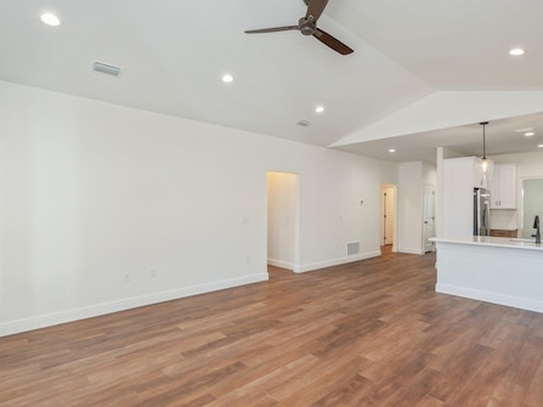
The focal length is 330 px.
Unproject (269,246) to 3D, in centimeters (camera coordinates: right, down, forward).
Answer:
(-2, 102, 788)

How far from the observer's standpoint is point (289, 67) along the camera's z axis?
162 inches

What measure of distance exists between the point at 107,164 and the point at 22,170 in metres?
0.87

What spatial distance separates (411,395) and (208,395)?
1.56 metres

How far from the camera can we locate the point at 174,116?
5.11 m

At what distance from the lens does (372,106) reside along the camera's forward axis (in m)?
5.43

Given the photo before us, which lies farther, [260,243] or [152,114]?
[260,243]

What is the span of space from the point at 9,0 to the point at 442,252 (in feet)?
19.3

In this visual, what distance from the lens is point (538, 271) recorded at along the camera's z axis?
411 cm

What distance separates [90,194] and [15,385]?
7.42 feet

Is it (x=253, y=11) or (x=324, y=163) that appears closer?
(x=253, y=11)

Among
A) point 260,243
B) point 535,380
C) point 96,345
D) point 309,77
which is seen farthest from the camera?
point 260,243

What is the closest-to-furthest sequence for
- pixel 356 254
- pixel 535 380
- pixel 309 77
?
pixel 535 380 → pixel 309 77 → pixel 356 254

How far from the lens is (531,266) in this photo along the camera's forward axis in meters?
4.18

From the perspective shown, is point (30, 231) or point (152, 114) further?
point (152, 114)

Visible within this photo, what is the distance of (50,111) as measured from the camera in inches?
166

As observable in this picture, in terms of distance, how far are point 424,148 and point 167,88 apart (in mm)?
5389

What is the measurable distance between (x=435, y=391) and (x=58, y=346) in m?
3.65

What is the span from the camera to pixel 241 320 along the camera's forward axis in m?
4.19

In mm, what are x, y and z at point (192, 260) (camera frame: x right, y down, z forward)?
(-1223, 911, 5374)

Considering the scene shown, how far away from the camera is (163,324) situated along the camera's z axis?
13.6 feet

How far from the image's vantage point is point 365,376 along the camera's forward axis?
2.73 m

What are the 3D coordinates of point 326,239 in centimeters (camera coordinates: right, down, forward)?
(129, 84, 741)
